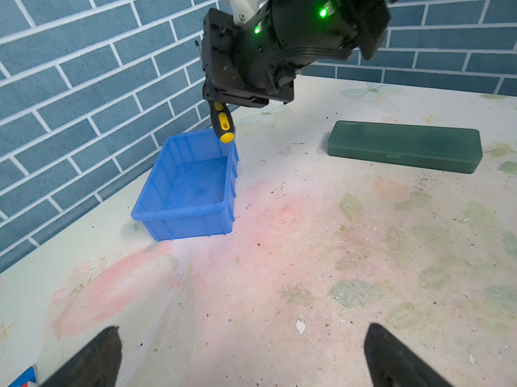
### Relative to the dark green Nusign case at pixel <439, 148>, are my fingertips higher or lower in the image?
The fingertips are lower in the image.

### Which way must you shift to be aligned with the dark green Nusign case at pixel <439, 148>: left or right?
Relative to the gripper, the dark green Nusign case at pixel <439, 148> is on the right.

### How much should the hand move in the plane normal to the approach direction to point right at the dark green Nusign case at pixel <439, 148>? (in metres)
The alignment correction needed for the dark green Nusign case at pixel <439, 148> in the gripper's own frame is 0.278 m to the right and 0.031 m down.

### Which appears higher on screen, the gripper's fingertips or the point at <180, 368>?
In the photo, the gripper's fingertips appear higher than the point at <180, 368>.

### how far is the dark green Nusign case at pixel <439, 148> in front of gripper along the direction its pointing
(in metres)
The fingertips would draw even with the dark green Nusign case at pixel <439, 148> after a forward move of 0.269 m.

